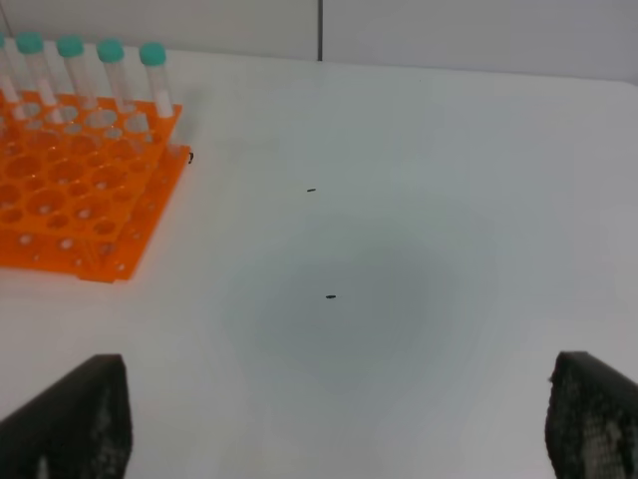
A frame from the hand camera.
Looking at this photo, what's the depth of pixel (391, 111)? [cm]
64 cm from the camera.

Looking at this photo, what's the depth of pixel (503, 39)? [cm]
66 cm from the camera.

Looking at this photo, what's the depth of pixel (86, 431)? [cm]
10 cm from the camera.

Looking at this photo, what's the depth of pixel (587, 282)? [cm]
48 cm from the camera.

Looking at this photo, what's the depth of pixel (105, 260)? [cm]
48 cm from the camera.

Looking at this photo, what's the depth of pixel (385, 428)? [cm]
40 cm from the camera.

